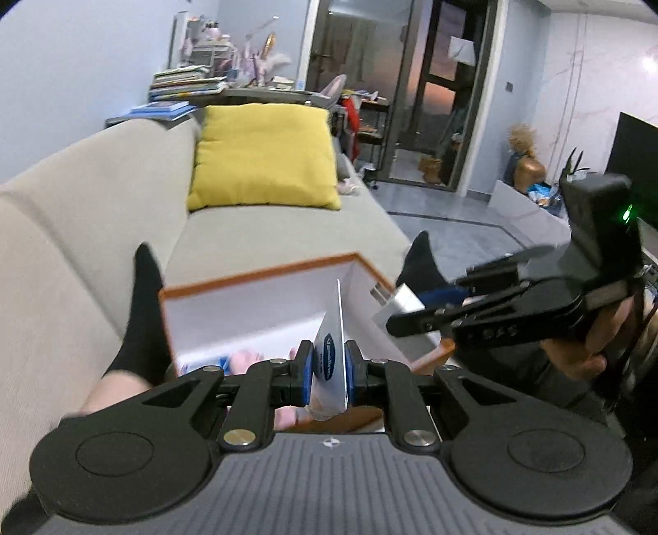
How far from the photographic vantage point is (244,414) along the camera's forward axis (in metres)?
0.07

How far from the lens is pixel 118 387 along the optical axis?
0.892 feet

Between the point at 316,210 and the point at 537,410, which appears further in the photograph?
the point at 316,210

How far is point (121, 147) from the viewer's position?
47.2cm

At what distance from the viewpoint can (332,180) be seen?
2.935 feet

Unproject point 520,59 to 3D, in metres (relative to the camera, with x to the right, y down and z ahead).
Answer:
(1.795, -2.058, 1.933)

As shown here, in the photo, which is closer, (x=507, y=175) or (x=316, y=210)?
(x=316, y=210)

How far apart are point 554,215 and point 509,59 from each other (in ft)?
5.01

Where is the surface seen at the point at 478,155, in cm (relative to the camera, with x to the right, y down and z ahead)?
(142.6, -118.1, 257.5)

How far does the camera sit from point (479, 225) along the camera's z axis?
7.455 ft

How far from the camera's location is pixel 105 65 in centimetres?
51.9

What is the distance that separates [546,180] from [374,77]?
1.82 m

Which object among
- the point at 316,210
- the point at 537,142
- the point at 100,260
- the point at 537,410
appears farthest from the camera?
the point at 537,142

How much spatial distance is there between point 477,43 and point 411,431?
3.47 m

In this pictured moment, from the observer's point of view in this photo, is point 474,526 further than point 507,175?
No

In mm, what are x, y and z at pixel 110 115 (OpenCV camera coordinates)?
(-637, -471, 636)

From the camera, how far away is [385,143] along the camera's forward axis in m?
2.42

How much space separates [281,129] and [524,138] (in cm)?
244.5

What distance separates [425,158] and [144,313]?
3.48 m

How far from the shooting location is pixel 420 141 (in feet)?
11.45

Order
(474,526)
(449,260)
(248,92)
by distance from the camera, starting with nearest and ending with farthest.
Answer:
(474,526) < (248,92) < (449,260)

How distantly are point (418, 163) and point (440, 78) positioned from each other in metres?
1.13

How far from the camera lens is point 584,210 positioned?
140 millimetres
